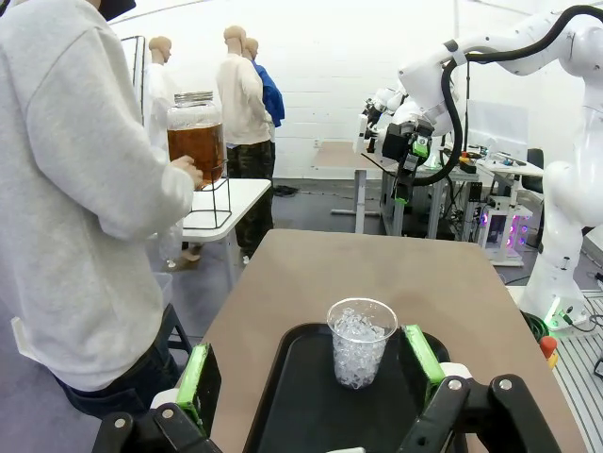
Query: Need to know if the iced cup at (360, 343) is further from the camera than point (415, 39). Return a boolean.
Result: False
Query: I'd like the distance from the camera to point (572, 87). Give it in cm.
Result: 266.9 centimetres
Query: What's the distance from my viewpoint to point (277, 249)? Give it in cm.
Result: 82.8 centimetres
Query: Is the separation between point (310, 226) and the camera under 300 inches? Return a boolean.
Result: True
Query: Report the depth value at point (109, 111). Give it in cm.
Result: 31.4 centimetres
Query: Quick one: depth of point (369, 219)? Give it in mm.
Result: 3284 millimetres
